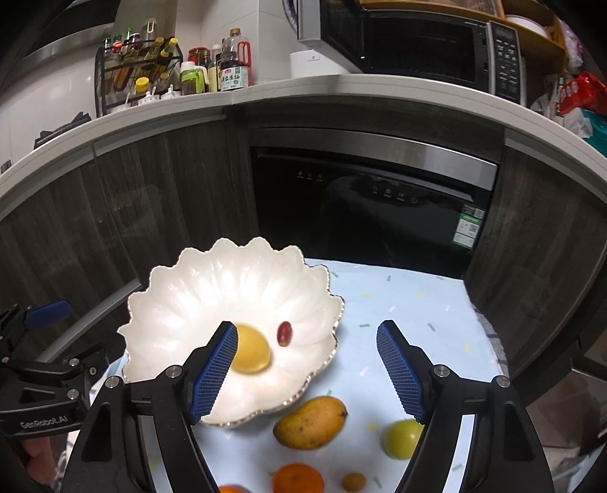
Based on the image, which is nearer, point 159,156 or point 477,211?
point 477,211

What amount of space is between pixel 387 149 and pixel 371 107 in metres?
0.09

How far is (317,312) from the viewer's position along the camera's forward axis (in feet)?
0.95

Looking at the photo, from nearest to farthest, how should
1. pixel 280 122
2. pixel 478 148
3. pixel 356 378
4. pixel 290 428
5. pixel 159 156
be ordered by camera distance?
pixel 290 428 < pixel 356 378 < pixel 478 148 < pixel 159 156 < pixel 280 122

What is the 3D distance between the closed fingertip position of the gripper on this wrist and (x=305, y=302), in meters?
0.19

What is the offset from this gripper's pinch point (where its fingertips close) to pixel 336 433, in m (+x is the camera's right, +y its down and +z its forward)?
(0.028, 0.129, 0.052)

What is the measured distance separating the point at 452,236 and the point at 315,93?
386 millimetres

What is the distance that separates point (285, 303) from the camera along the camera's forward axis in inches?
13.13

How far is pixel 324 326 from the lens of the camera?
0.27 meters

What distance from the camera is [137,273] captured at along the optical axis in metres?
0.47

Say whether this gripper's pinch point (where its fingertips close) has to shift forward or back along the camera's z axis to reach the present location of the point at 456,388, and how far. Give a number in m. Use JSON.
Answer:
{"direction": "back", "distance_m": 0.069}

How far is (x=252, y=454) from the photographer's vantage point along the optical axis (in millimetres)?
175

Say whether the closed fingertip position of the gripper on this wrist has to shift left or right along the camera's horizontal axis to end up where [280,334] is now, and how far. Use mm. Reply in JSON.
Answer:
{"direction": "left", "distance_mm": 33}

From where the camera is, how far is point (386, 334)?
0.340 feet

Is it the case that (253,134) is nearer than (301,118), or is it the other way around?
(301,118)

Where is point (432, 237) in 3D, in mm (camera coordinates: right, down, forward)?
(253, -50, 419)

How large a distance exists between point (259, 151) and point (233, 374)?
20.97 inches

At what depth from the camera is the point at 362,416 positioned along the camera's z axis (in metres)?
0.21

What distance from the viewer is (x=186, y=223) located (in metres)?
0.55

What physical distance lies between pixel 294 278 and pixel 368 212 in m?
0.25

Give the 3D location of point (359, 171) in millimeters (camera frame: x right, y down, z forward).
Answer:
(107, -184, 441)

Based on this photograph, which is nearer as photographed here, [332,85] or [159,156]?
[332,85]

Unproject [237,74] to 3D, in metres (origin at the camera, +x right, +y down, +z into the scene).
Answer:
(-0.201, -0.549, 0.498)

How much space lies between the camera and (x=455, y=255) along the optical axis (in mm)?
405

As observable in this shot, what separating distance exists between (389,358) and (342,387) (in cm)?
17.2

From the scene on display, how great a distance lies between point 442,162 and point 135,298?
53.0 cm

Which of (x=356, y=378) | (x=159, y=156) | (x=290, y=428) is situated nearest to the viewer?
(x=290, y=428)
